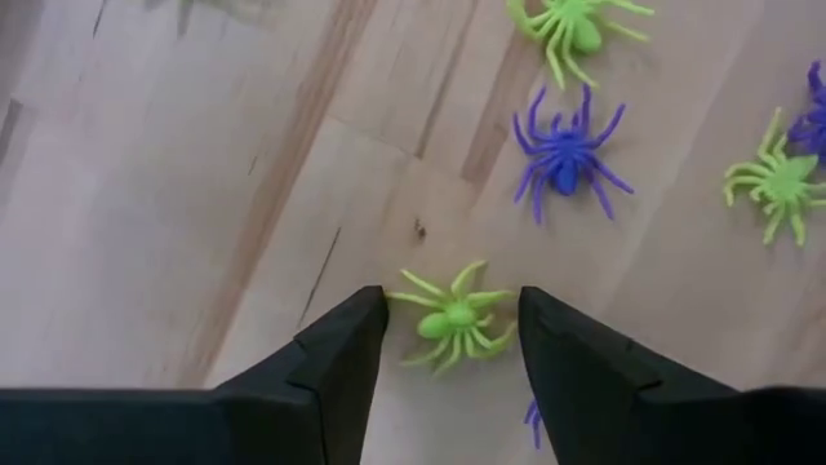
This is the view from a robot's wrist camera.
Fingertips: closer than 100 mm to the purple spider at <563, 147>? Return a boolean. true
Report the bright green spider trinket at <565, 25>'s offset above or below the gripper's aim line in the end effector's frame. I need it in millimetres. 69 up
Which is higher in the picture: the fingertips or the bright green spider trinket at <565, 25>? the bright green spider trinket at <565, 25>
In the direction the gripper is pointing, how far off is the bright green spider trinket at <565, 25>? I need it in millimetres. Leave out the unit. 14
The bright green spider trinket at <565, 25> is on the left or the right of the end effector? right
